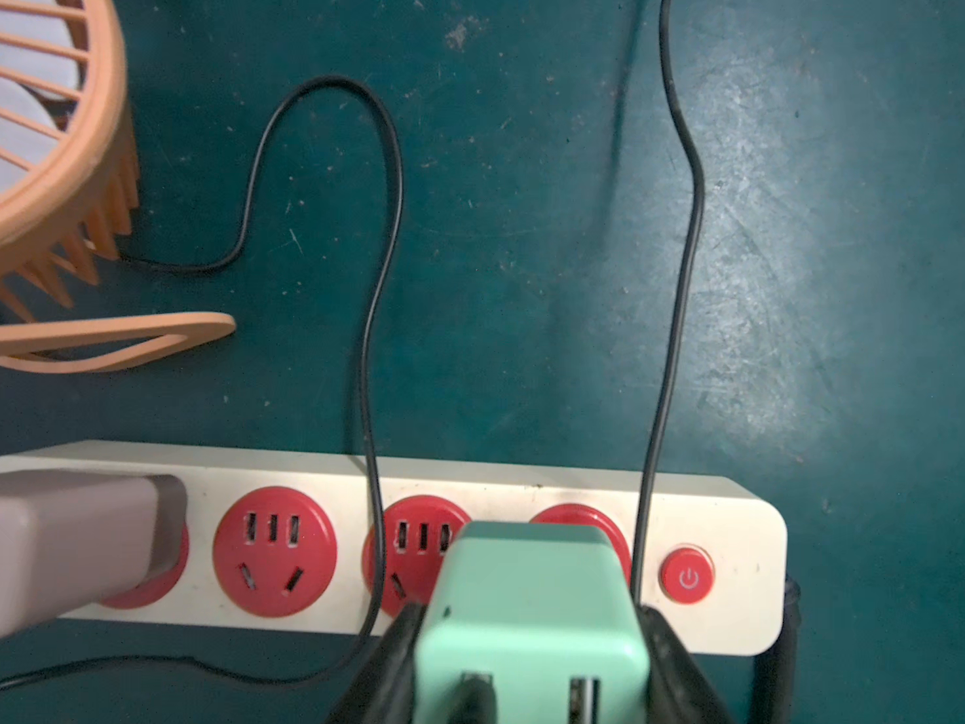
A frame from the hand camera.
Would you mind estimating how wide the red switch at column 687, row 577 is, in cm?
1.7

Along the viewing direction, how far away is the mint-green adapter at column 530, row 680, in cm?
7.3

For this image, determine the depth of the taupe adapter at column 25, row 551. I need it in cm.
8.9

